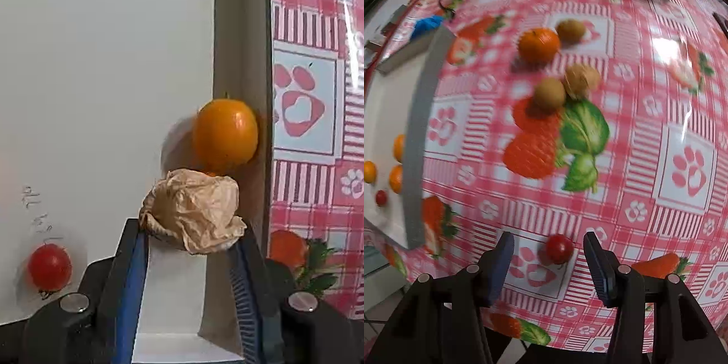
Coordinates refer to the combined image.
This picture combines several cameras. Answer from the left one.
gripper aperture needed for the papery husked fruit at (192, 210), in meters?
roughly 0.031 m
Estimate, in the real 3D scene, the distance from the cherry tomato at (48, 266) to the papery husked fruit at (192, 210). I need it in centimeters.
The distance is about 10.9 cm.
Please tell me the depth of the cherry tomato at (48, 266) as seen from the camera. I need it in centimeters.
Around 17.6 cm.
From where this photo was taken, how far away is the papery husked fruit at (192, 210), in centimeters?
It's 10.7 cm away.
